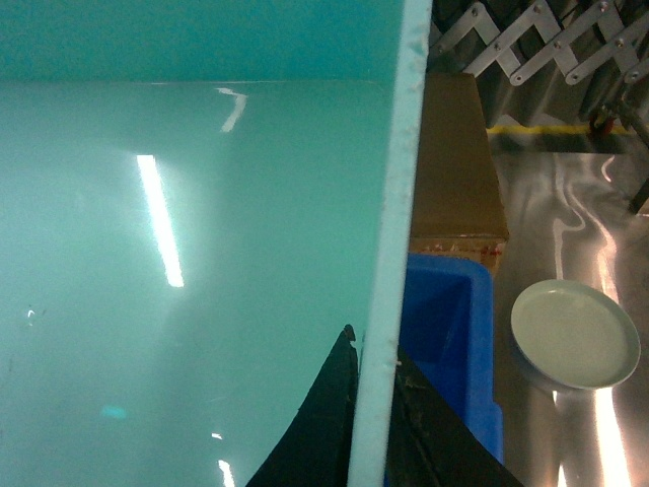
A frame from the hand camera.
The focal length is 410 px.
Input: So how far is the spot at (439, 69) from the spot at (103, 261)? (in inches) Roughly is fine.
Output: about 35 inches
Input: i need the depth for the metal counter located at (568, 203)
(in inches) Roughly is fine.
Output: about 34 inches
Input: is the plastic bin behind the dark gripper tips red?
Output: no, it's blue
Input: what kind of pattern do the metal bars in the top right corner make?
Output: a criss-cross zigzag
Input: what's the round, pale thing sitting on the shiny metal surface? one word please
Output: dish
